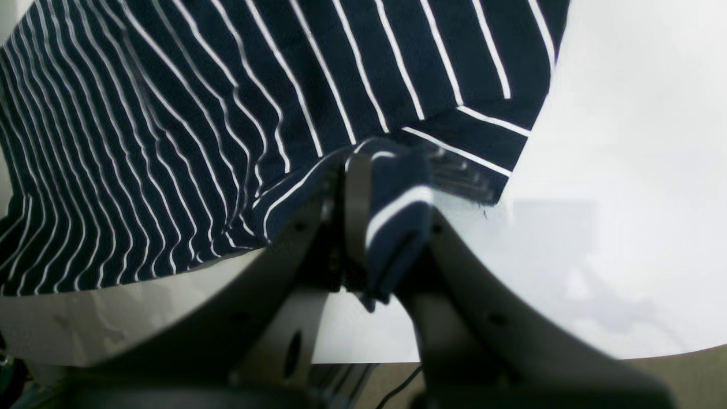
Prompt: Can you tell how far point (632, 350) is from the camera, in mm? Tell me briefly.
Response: Measured from the camera, point (632, 350) is 204 millimetres away.

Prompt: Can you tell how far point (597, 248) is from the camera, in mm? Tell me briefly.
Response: Measured from the camera, point (597, 248) is 198 millimetres away.

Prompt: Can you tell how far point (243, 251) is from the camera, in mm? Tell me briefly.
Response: Measured from the camera, point (243, 251) is 318 millimetres away.

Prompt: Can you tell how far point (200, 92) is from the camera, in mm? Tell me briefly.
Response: Measured from the camera, point (200, 92) is 294 millimetres away.

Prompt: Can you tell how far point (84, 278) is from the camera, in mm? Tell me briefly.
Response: Measured from the camera, point (84, 278) is 452 millimetres away.

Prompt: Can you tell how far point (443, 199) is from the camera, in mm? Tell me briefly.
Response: Measured from the camera, point (443, 199) is 229 millimetres away.

